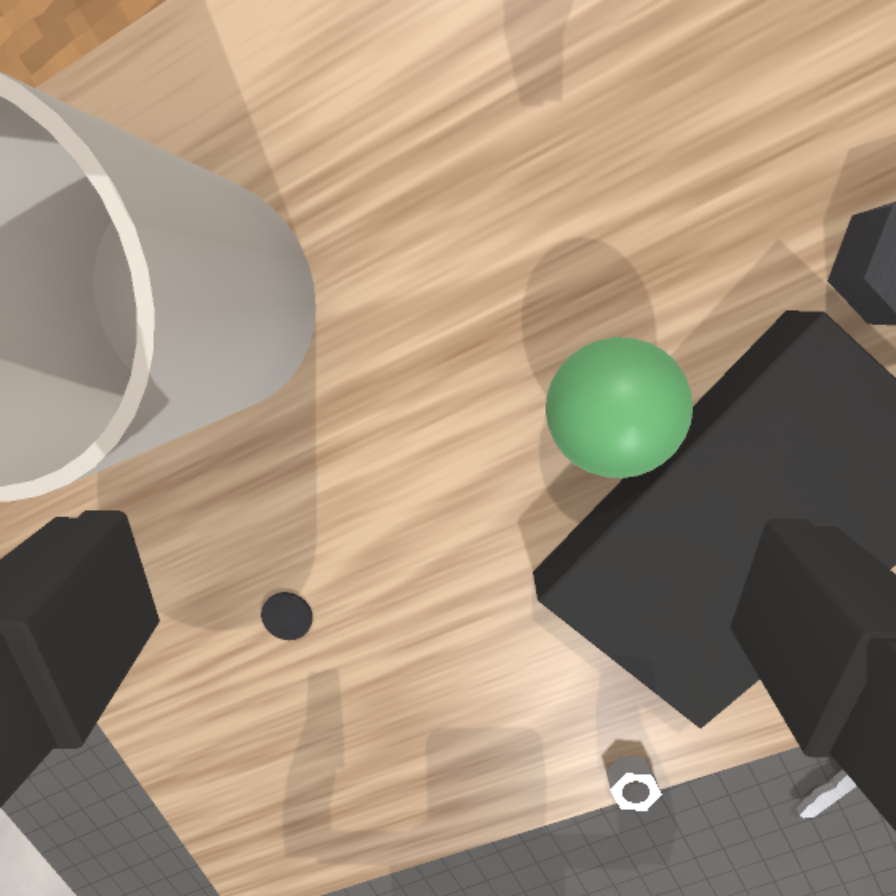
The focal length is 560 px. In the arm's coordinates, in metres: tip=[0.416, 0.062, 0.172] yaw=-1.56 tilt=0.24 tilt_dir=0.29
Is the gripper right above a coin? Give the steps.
Coin: pixel (287, 616)
Spot straight below the gripper: (469, 422)
Error right in the image: about -0.066 m
Error up in the image: about -0.074 m
Image right, in the arm's axes = (cos(yaw), sin(yaw)) = (cos(-1.56), sin(-1.56)) = (0.011, -1.000)
Image up, in the arm's axes = (-sin(yaw), cos(yaw)) = (1.000, 0.011)
Move = error right * image right + error up * image up = -0.066 * (0.011, -1.000) + (-0.074) * (1.000, 0.011) = (-0.075, 0.065) m
New position = tip + move = (0.416, 0.062) + (-0.075, 0.065) = (0.341, 0.127) m
Length of the move = sqrt((-0.075)^2 + 0.065^2) = 0.099 m
Lined up (within 0.02 m)? 0.099 >= 0.02, so no
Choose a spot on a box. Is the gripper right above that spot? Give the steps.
Box: pixel (716, 503)
Spot straight below the gripper: (469, 422)
Error right in the image: about 0.073 m
Error up in the image: about -0.018 m
Image right, in the arm's axes = (cos(yaw), sin(yaw)) = (cos(-1.56), sin(-1.56)) = (0.011, -1.000)
Image up, in the arm's axes = (-sin(yaw), cos(yaw)) = (1.000, 0.011)
Move = error right * image right + error up * image up = 0.073 * (0.011, -1.000) + (-0.018) * (1.000, 0.011) = (-0.017, -0.073) m
New position = tip + move = (0.416, 0.062) + (-0.017, -0.073) = (0.399, -0.011) m
Length of the move = sqrt((-0.017)^2 + (-0.073)^2) = 0.075 m
Lined up (within 0.02 m)? 0.075 >= 0.02, so no
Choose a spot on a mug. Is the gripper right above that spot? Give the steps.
Mug: pixel (80, 303)
Spot straight below the gripper: (469, 422)
Error right in the image: about -0.121 m
Error up in the image: about 0.036 m
Image right, in the arm's axes = (cos(yaw), sin(yaw)) = (cos(-1.56), sin(-1.56)) = (0.011, -1.000)
Image up, in the arm's axes = (-sin(yaw), cos(yaw)) = (1.000, 0.011)
Move = error right * image right + error up * image up = -0.121 * (0.011, -1.000) + 0.036 * (1.000, 0.011) = (0.035, 0.121) m
New position = tip + move = (0.416, 0.062) + (0.035, 0.121) = (0.451, 0.183) m
Length of the move = sqrt(0.035^2 + 0.121^2) = 0.126 m
Lined up (within 0.02 m)? 0.126 >= 0.02, so no
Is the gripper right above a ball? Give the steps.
Ball: pixel (618, 407)
Spot straight below the gripper: (469, 422)
Error right in the image: about 0.038 m
Error up in the image: about 0.013 m
Image right, in the arm's axes = (cos(yaw), sin(yaw)) = (cos(-1.56), sin(-1.56)) = (0.011, -1.000)
Image up, in the arm's axes = (-sin(yaw), cos(yaw)) = (1.000, 0.011)
Move = error right * image right + error up * image up = 0.038 * (0.011, -1.000) + 0.013 * (1.000, 0.011) = (0.013, -0.038) m
New position = tip + move = (0.416, 0.062) + (0.013, -0.038) = (0.429, 0.024) m
Length of the move = sqrt(0.013^2 + (-0.038)^2) = 0.040 m
Lined up (within 0.02 m)? 0.040 >= 0.02, so no
